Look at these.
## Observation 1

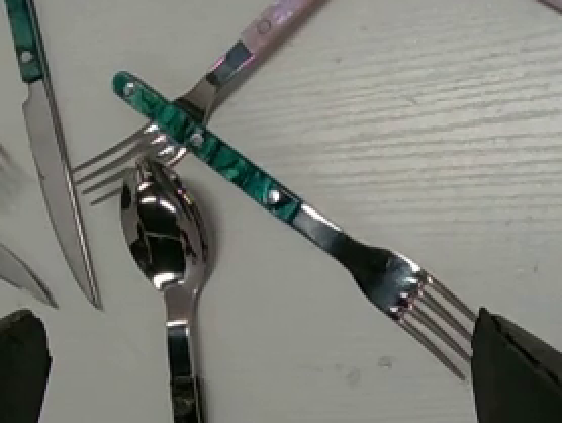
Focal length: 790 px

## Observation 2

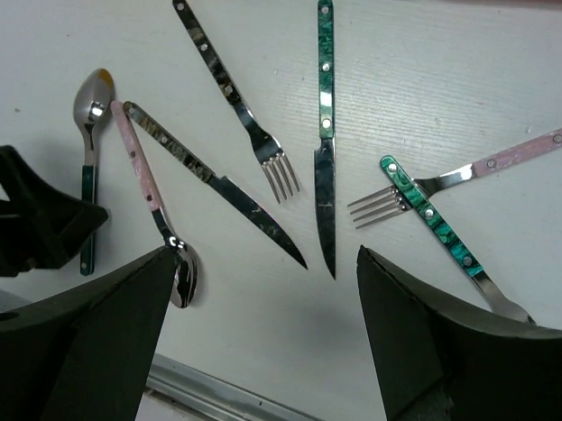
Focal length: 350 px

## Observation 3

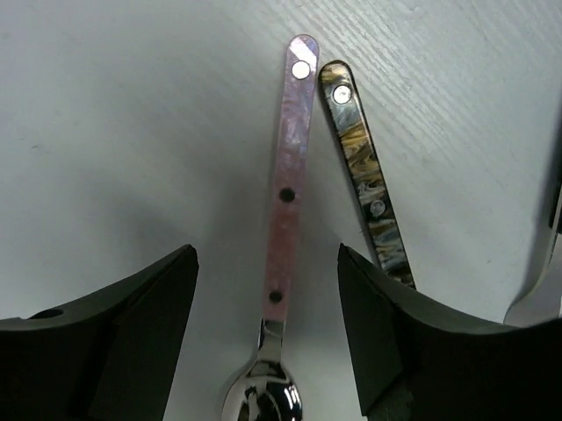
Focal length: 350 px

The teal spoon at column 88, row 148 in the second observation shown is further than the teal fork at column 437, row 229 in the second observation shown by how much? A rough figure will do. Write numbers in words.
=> Eight centimetres.
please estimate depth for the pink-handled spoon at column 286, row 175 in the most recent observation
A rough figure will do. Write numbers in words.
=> Thirteen centimetres.
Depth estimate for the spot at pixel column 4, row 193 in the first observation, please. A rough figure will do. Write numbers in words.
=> Forty-one centimetres.
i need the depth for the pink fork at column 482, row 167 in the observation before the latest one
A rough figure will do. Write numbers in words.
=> Twenty-seven centimetres.
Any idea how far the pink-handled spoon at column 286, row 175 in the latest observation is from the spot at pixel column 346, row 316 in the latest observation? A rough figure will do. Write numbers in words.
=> Six centimetres.
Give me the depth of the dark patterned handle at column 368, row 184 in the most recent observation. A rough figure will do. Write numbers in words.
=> Thirteen centimetres.
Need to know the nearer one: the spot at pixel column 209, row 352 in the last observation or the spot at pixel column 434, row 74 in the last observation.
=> The spot at pixel column 434, row 74 in the last observation.
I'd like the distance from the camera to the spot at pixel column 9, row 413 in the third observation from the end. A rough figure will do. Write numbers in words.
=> Thirteen centimetres.
